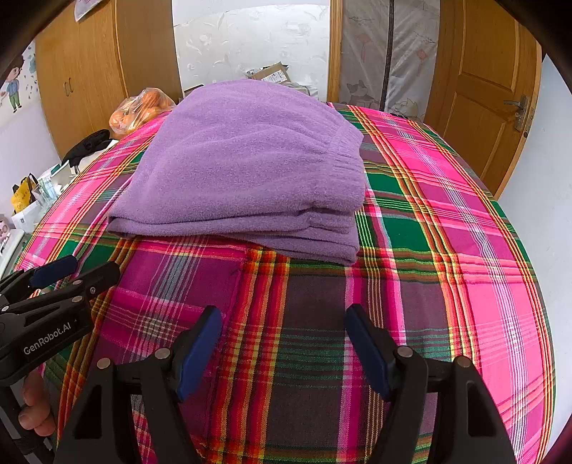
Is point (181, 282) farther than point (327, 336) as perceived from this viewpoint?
Yes

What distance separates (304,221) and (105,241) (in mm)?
194

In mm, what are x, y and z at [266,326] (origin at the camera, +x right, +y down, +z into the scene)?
(-10, 43, 120)

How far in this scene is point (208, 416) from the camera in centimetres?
8.6

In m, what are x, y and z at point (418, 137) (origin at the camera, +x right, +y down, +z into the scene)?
(0.267, -0.226, 0.332)

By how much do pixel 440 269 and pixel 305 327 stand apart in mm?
117

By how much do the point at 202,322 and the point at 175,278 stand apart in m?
0.063

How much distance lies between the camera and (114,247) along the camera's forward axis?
160mm

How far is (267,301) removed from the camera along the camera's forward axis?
5.14 inches

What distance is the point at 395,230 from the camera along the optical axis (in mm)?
166

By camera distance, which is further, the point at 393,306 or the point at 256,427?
the point at 393,306

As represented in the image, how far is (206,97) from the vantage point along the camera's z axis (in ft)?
0.548

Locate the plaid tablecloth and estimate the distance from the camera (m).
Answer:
[446,221], 0.175 m

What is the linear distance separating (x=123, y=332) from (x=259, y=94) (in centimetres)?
22.6

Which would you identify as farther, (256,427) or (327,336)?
(327,336)

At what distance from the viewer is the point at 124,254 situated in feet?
0.508

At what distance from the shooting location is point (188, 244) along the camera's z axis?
0.525 ft

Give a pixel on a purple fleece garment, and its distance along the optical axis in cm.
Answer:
(247, 164), 12.9 cm

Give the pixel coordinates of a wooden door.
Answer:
(490,92)

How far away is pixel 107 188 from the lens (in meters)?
0.233
